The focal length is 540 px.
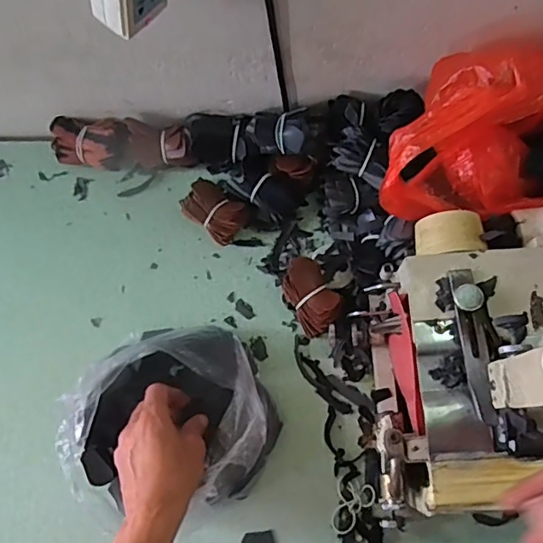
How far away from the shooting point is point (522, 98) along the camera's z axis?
428mm

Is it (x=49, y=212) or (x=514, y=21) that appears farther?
(x=49, y=212)

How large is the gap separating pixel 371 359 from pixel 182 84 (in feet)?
1.183

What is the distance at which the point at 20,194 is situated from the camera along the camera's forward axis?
2.208ft

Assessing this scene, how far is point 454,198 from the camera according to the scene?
54.5 centimetres

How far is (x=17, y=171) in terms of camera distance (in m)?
0.683

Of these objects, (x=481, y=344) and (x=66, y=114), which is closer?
(x=481, y=344)

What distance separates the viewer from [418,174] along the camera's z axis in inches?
21.29

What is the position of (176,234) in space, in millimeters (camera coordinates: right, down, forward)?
(-111, -43, 645)

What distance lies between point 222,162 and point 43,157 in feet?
0.738

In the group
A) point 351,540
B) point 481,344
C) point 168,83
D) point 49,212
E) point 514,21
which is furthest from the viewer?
point 49,212

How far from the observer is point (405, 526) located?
0.535 m

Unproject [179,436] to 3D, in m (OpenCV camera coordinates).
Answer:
(-0.082, 0.149, 0.483)

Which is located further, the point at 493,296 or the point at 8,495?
the point at 8,495

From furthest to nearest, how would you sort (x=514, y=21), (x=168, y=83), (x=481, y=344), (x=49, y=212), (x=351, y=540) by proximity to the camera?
(x=49, y=212) > (x=168, y=83) > (x=351, y=540) > (x=514, y=21) > (x=481, y=344)

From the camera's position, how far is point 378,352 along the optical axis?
0.576m

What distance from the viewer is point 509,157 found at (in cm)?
52.8

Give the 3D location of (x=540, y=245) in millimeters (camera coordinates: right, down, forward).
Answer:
(244, -23, 469)

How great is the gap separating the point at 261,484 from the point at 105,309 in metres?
0.263

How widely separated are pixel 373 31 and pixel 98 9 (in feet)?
0.786

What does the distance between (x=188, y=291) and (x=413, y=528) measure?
0.353 m

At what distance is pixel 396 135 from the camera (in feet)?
1.510

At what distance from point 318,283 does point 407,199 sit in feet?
0.469
